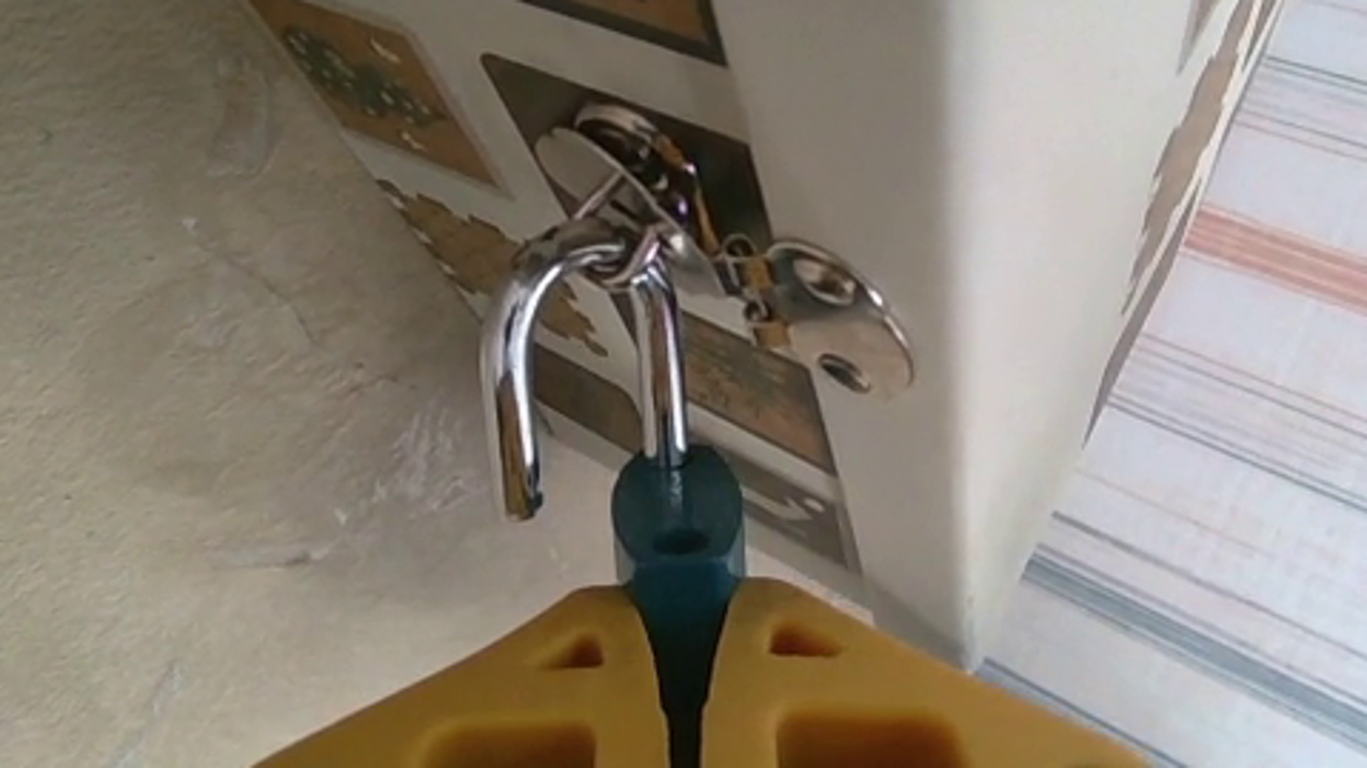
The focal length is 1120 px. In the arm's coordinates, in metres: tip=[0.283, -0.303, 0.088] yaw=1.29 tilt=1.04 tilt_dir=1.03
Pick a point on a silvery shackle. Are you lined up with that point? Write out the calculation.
Silvery shackle: at (660, 366)
Spot straight below the gripper: (139, 341)
Error right in the picture: about 0.011 m
Error up in the picture: about 0.019 m (as if seen from straight overhead; perspective puts the point's pixel below the landing spot)
Picture right, in the arm's axes = (cos(yaw), sin(yaw)) = (cos(1.29), sin(1.29)) = (0.277, 0.961)
Picture up, in the arm's axes = (-sin(yaw), cos(yaw)) = (-0.961, 0.277)
Move = error right * picture right + error up * picture up = 0.011 * (0.277, 0.961) + 0.019 * (-0.961, 0.277) = (-0.015, 0.016) m
New position = tip + move = (0.283, -0.303) + (-0.015, 0.016) = (0.268, -0.287) m
Distance to move = sqrt((-0.015)^2 + 0.016^2) = 0.022 m
Lined up (within 0.02 m)? 0.022 >= 0.02, so no
